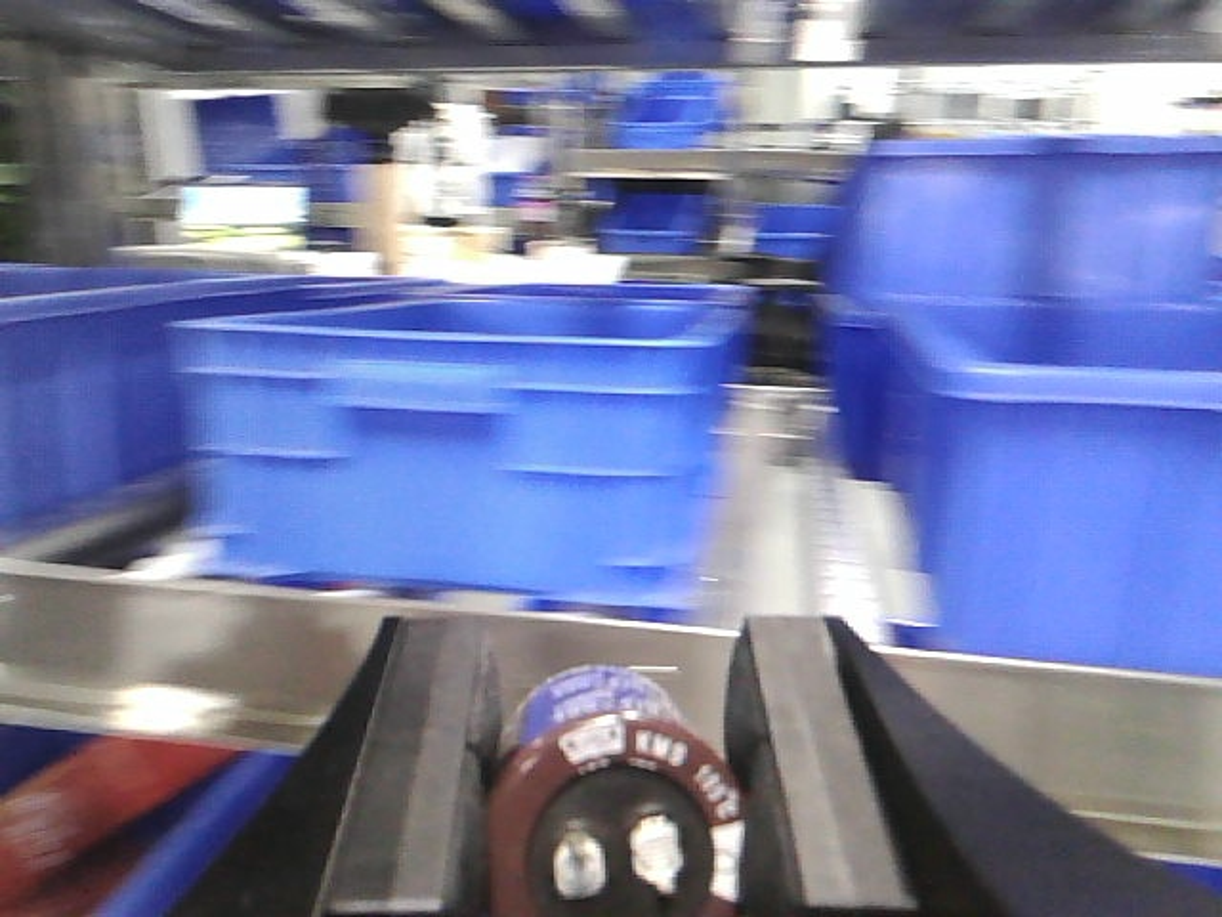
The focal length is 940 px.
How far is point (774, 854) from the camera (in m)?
0.085
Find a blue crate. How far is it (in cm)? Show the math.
Position in the image: (506, 440)
Opposite edges: (193, 446), (711, 446)
Size in the image = 711 - 193 = 518 px
True size ~ 32.4 cm
Distance from the camera = focal length * true size / size in the image = 940 * 32.4 / 518 = 58.8 cm
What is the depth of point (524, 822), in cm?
9.7
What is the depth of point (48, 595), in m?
0.586
